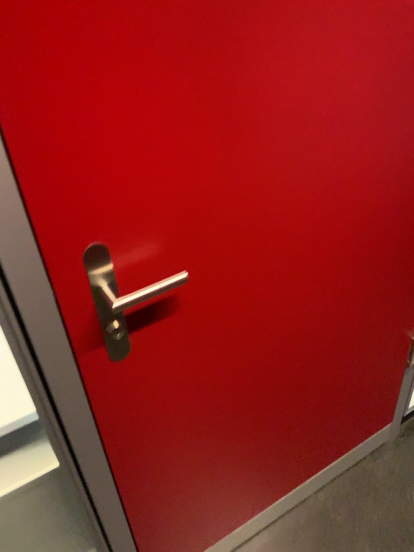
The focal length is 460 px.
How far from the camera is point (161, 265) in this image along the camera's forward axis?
29.8 inches

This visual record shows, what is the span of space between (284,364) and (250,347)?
0.15 metres

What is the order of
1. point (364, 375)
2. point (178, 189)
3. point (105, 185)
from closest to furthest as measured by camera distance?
point (105, 185), point (178, 189), point (364, 375)

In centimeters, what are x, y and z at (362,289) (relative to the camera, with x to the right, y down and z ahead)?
(38, 5, 112)

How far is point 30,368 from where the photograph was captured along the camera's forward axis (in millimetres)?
722

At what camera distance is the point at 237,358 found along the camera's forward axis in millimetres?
980

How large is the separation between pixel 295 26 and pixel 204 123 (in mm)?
200

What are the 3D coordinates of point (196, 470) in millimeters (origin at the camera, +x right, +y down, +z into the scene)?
(-24, 481, 1096)

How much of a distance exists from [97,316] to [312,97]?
1.67ft

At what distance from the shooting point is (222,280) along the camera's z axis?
2.79ft

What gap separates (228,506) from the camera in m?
1.27

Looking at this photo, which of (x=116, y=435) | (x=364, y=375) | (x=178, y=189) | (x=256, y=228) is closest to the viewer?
(x=178, y=189)

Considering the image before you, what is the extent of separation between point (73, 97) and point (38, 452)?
31.1 inches

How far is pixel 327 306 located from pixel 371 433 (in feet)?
2.50

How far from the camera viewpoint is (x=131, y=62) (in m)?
0.58

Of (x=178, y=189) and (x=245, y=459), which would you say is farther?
(x=245, y=459)

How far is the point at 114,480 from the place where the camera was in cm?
96

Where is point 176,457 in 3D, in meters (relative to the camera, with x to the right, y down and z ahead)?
(-0.07, 0.42, 1.03)

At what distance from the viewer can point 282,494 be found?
56.0 inches

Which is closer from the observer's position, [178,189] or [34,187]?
[34,187]

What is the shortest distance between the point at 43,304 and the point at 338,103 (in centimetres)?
60

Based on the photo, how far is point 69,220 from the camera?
631 millimetres

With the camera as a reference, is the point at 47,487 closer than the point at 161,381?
No
